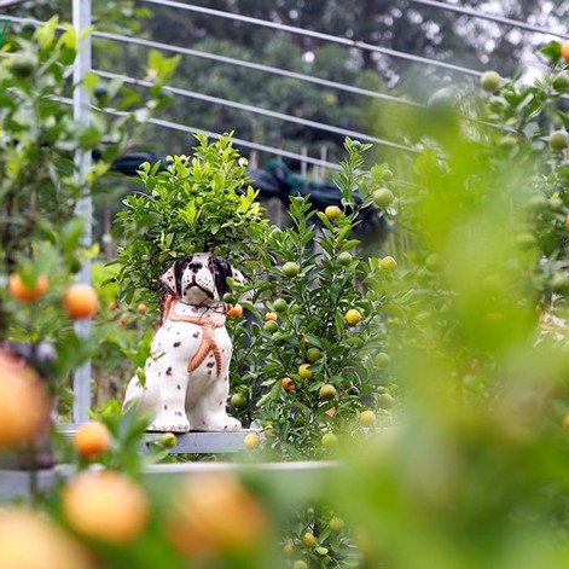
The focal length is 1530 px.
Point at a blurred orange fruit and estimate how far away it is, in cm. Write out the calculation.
Location: (215, 516)
Edge pixels: (167, 517), (265, 515)
Apparent size = √((265 - 167)² + (517 - 515)²) = 98 px
True size ≈ 4.0 cm
Distance = focal length × true size / apparent size = 1530 × 4.0 / 98 = 62.4 cm
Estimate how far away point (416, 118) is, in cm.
61.8
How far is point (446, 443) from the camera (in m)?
0.621
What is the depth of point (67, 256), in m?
0.766
